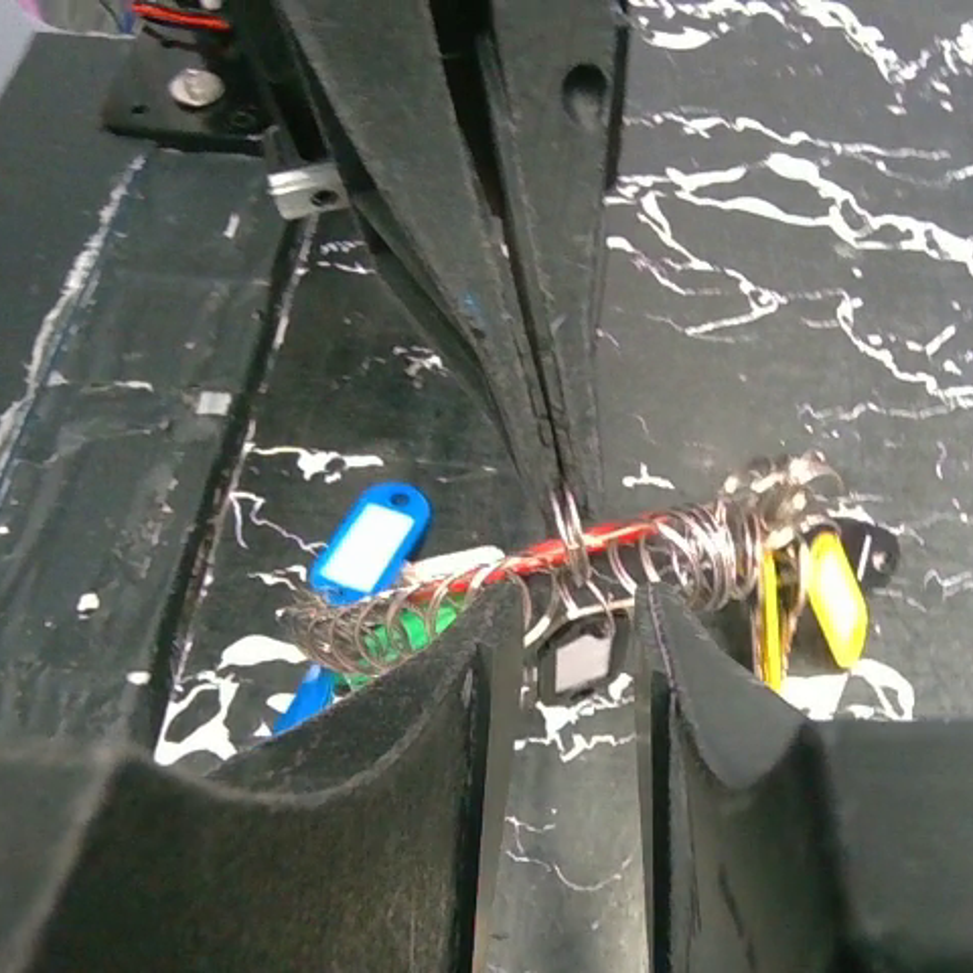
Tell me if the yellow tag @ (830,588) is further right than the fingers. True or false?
true
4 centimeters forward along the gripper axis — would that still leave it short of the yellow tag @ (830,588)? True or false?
true
